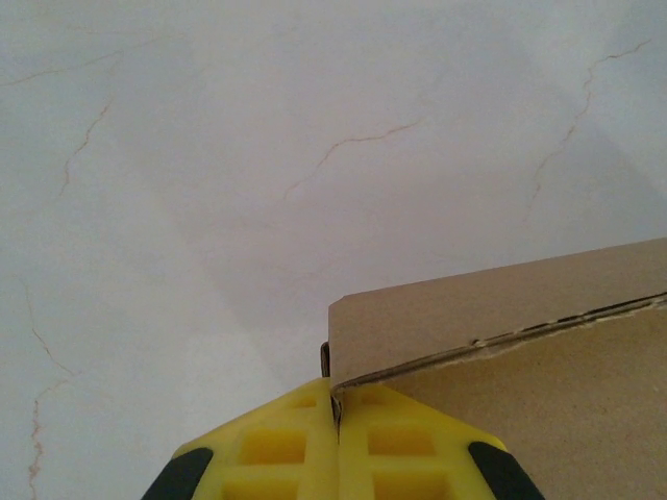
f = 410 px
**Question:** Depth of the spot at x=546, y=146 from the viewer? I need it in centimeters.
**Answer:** about 32.0 cm

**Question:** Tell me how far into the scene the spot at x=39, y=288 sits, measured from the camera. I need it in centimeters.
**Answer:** about 29.1 cm

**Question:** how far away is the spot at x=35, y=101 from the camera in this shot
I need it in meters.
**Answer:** about 0.370 m

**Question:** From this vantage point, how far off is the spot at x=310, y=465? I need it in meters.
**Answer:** about 0.062 m

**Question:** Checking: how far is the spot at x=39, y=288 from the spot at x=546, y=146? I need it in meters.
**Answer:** about 0.396 m

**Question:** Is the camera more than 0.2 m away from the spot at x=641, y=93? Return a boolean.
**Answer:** true

